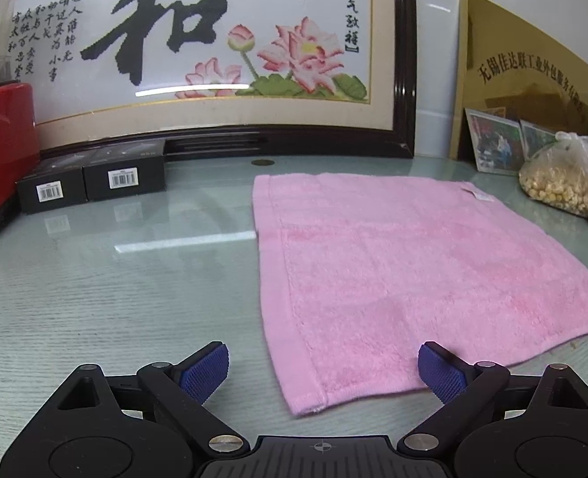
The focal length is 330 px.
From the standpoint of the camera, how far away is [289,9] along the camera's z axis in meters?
0.460

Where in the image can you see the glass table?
(95,286)

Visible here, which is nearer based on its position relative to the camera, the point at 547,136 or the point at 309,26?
the point at 309,26

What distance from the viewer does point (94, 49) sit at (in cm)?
40.3

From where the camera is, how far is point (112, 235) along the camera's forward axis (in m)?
0.286

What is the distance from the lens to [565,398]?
62 millimetres

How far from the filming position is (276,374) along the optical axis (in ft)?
0.522

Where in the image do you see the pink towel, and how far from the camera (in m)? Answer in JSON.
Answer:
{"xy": [388, 278], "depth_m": 0.227}

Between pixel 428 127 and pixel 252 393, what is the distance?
66.5 centimetres

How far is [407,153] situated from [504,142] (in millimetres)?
264

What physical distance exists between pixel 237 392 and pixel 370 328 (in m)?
0.084

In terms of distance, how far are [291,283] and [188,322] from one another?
73 mm

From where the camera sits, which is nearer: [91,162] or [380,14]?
[91,162]

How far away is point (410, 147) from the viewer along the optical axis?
0.570 metres

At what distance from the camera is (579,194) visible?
1.378 ft

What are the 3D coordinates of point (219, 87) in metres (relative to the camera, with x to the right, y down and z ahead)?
(-0.120, -0.240, 0.478)

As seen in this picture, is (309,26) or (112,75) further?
(309,26)

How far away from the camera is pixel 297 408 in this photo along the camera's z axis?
14.0 cm

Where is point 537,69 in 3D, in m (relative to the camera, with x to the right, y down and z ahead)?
(0.595, -0.453, 0.588)
